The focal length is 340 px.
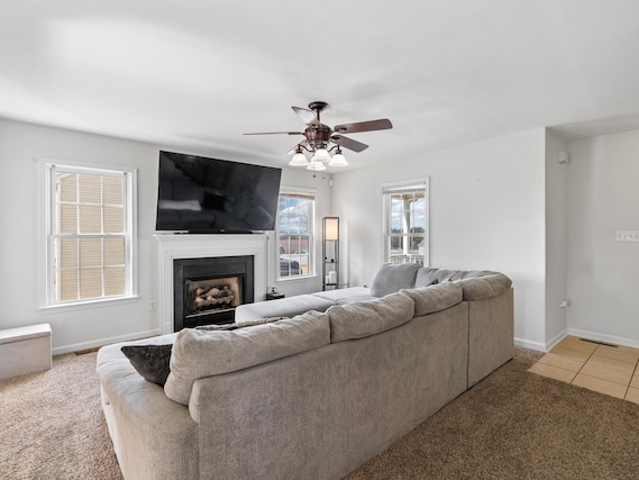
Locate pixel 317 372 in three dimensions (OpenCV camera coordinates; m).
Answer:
(-0.01, 0.64, 1.64)

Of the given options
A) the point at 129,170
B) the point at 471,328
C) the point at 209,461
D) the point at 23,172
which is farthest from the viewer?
the point at 129,170

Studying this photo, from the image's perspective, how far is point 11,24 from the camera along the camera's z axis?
1.82m

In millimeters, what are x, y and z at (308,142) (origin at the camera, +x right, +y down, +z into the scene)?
(-91, -790, 2763)

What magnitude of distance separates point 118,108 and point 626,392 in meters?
4.83

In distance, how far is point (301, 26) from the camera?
183 centimetres

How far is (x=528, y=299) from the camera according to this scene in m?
3.70

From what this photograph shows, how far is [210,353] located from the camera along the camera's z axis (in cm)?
135

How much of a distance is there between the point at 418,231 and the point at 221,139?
2959mm

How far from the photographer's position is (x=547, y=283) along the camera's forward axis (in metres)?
3.61

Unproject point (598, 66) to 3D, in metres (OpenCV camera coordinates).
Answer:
(1.86, -1.15, 2.26)

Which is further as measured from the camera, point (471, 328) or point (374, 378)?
point (471, 328)

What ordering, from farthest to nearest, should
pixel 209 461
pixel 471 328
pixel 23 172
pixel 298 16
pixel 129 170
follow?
pixel 129 170
pixel 23 172
pixel 471 328
pixel 298 16
pixel 209 461

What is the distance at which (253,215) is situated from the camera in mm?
4930

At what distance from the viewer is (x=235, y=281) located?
197 inches

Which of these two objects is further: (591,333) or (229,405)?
(591,333)

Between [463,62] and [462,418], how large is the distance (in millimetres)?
2352

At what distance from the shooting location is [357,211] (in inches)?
224

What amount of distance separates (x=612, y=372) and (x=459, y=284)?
178cm

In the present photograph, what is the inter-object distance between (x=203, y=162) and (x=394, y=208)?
2.84 metres

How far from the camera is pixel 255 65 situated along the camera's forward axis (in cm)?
225

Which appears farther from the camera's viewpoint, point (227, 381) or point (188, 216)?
point (188, 216)

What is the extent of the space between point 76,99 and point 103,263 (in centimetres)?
190
